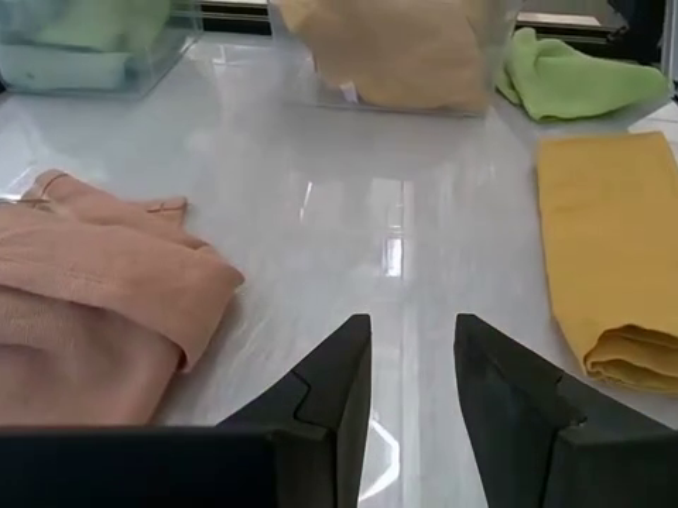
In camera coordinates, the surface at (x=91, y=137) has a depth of forty-three centimetres.
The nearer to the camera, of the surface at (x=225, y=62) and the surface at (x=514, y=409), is the surface at (x=514, y=409).
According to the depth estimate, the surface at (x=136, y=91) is forty-eight centimetres from the camera.
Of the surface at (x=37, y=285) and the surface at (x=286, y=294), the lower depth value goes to the surface at (x=37, y=285).
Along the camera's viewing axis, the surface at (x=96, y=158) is forty-one centimetres out.
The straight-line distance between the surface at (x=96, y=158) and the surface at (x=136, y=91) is eleven centimetres.
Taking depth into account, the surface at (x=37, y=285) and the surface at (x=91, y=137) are twenty-six centimetres apart.
